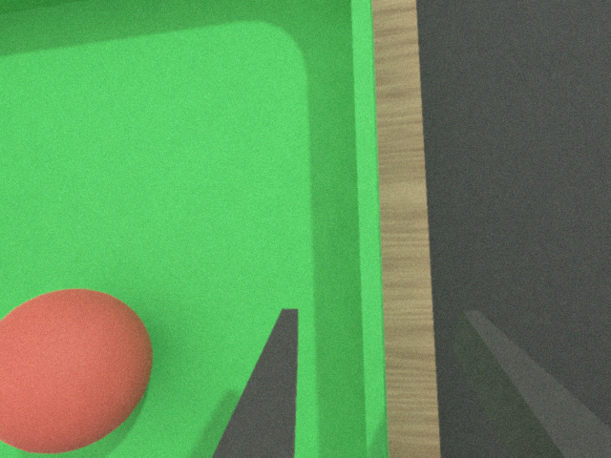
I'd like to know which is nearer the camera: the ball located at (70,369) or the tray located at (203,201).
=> the ball
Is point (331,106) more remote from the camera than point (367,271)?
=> yes
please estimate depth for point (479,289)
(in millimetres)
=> 154 millimeters
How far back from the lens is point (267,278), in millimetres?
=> 167 millimeters
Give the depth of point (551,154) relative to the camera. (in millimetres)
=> 150 millimeters
